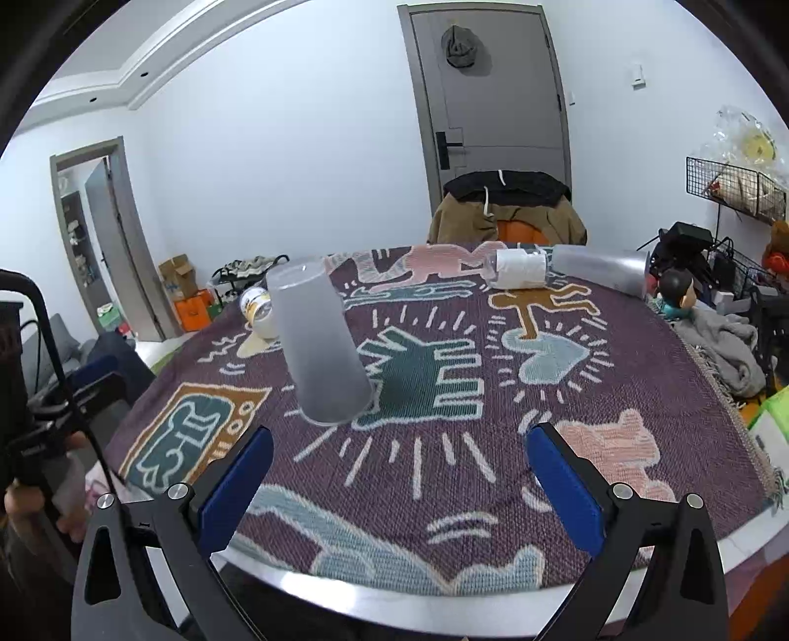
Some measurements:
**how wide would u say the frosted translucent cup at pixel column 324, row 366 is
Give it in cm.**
I'd say 6.3 centimetres.

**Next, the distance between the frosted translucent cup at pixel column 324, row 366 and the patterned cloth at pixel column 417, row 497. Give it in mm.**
136 millimetres or so.

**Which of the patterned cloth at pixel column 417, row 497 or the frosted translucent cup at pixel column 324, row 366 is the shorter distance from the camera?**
Looks like the patterned cloth.

